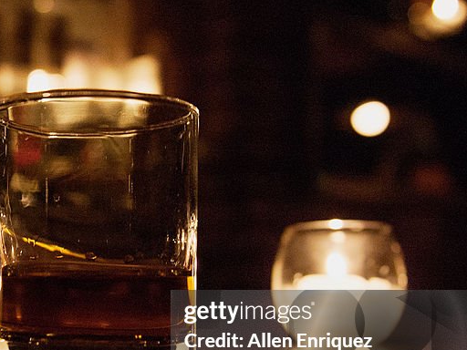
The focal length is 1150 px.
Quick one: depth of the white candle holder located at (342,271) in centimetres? 60.2 cm
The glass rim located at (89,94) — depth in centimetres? 43.0 cm
